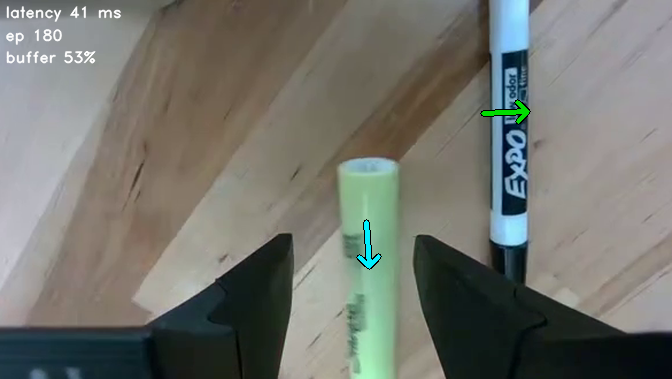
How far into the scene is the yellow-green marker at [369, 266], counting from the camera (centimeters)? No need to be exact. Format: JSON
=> {"result_cm": 12}
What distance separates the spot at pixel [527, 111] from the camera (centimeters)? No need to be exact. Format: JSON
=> {"result_cm": 11}
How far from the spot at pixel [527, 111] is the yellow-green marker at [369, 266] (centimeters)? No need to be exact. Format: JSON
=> {"result_cm": 7}
